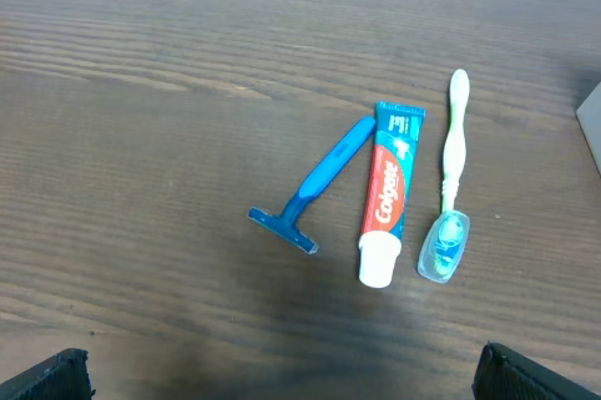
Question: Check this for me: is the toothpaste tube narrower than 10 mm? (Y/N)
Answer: N

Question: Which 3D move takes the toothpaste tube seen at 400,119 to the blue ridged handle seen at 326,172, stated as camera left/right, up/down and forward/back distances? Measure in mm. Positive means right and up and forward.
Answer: -54, -40, -33

